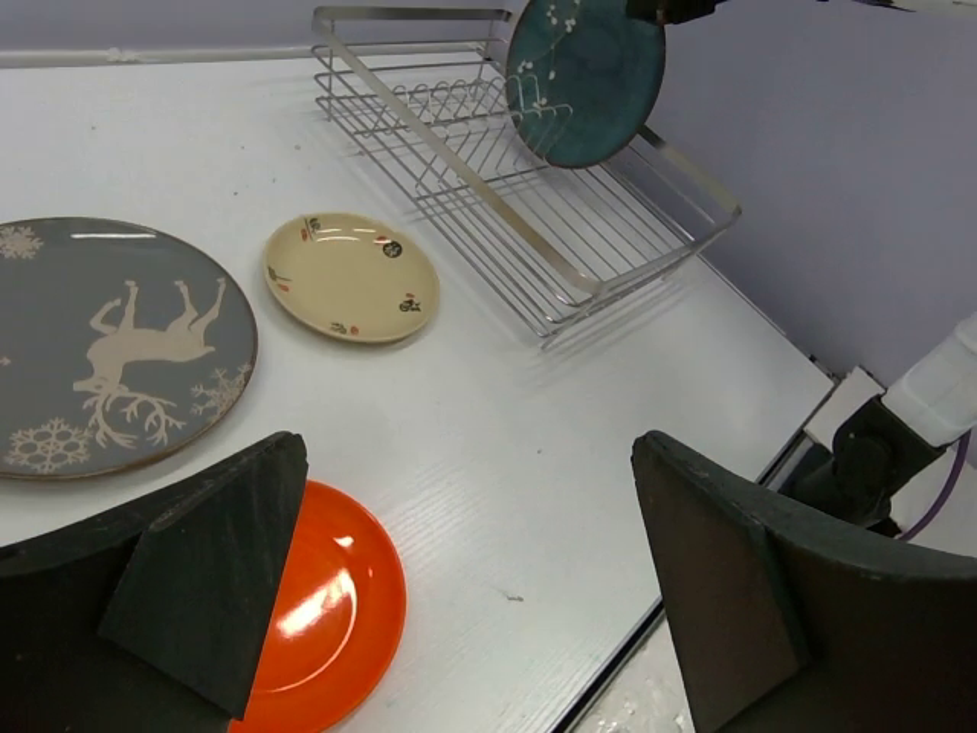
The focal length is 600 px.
Rotating the image by a half turn, which half holds the deer plate located at x=107, y=344, right or left?

Right

Turning the photo upside down by flipping it top to bottom, on which side would the deer plate located at x=107, y=344 appear, right or left?

Left

